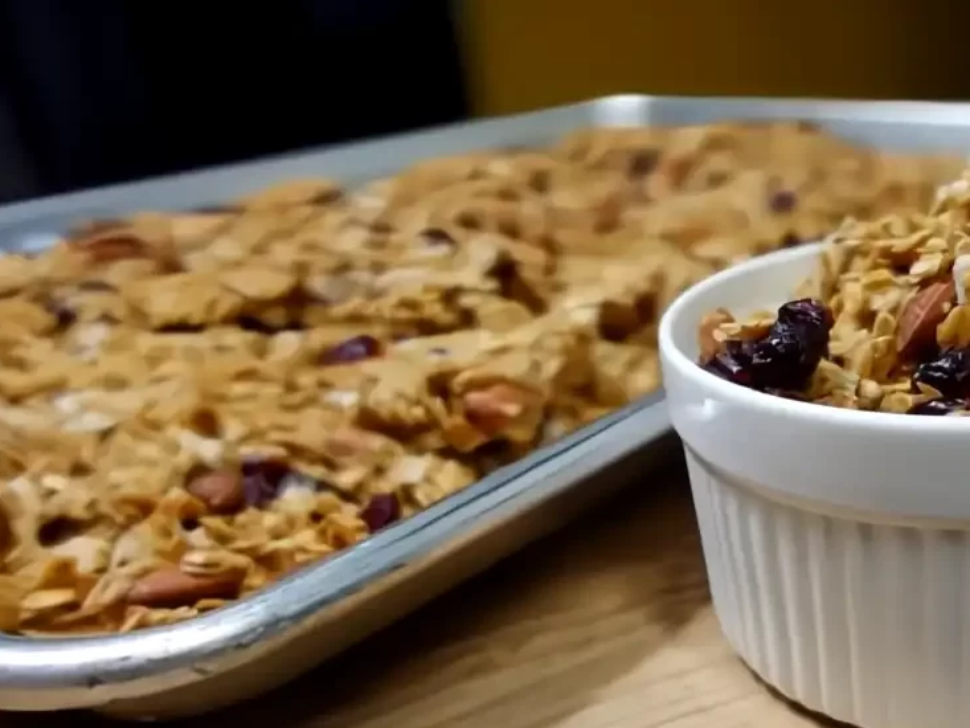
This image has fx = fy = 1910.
length of the dried cranberry seen at column 780, row 350:
0.8 inches
the dried cranberry seen at column 780, row 350_width:
0.4 inches
range the dried cranberry seen at column 780, row 350 to the whole almond seen at column 181, row 588:
4.3 inches
